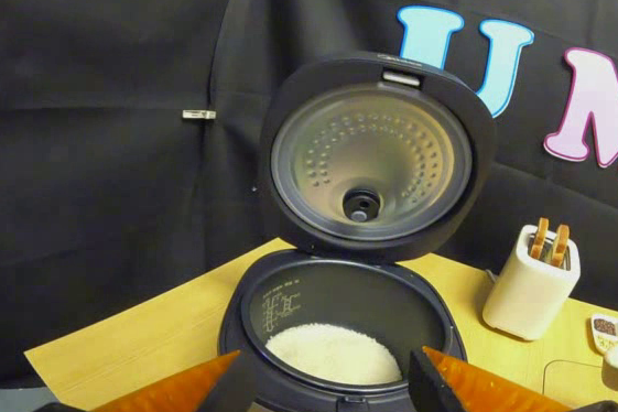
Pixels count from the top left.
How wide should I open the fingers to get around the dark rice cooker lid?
22.9 cm

